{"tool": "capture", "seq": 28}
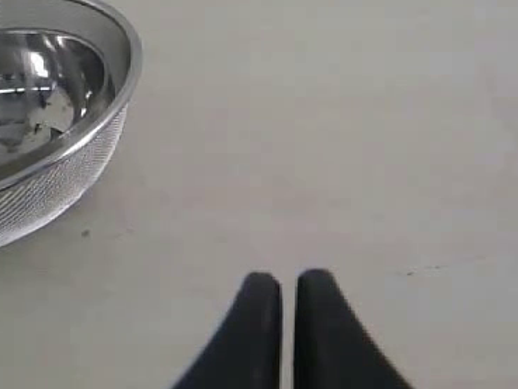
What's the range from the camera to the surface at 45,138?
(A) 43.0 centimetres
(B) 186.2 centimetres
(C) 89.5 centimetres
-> A
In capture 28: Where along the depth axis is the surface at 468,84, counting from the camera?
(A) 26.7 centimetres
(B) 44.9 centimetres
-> B
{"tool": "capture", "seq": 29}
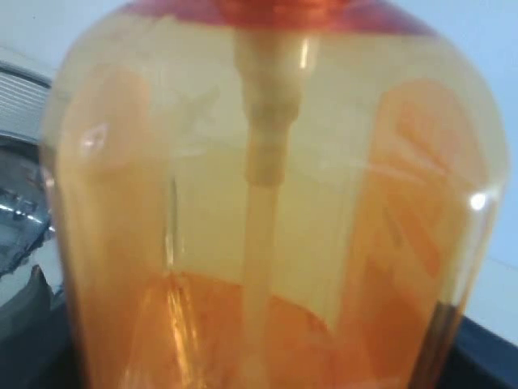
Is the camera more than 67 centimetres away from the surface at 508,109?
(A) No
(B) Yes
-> A
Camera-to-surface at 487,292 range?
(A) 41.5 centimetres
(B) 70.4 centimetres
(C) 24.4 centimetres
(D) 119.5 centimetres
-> A
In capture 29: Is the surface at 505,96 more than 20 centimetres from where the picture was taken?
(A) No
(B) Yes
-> B
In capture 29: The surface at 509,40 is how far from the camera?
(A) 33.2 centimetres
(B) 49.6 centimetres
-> A
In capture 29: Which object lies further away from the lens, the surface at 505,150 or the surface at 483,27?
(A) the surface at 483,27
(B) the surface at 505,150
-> B
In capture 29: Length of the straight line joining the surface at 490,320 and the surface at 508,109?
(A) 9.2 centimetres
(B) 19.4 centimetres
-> B
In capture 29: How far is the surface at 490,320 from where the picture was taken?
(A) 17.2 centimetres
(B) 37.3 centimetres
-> B
